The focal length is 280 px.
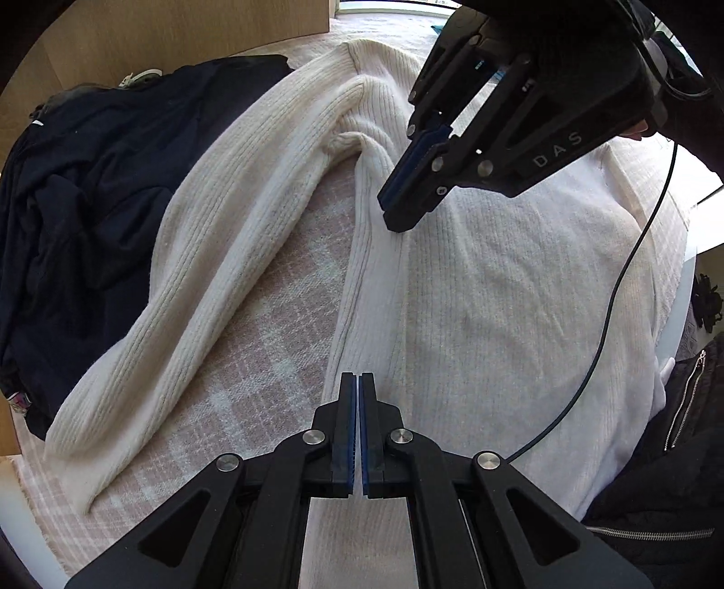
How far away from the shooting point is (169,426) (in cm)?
14.9

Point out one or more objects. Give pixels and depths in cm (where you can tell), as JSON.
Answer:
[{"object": "black cable", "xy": [607, 320]}, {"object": "black zipped jacket", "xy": [669, 430]}, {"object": "wooden panel", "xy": [158, 36]}, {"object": "white ribbed sweater", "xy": [497, 271], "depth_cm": 18.2}, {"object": "pink plaid blanket", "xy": [281, 295], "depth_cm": 17.3}]

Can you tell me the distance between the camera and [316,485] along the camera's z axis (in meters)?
0.07

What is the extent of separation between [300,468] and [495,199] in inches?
8.81

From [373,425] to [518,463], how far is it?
15.6 centimetres

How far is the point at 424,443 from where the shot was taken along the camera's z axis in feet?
0.24

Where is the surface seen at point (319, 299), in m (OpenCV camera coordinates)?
(-0.023, -0.004, 0.173)

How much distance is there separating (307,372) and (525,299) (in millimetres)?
162

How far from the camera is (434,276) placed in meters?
0.18

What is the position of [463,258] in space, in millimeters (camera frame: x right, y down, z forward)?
(73, -33, 181)

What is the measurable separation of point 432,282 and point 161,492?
0.26 m

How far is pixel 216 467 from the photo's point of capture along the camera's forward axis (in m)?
0.06

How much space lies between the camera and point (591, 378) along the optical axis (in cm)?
17.6

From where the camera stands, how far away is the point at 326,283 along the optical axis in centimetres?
17.5

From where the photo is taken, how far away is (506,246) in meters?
0.19
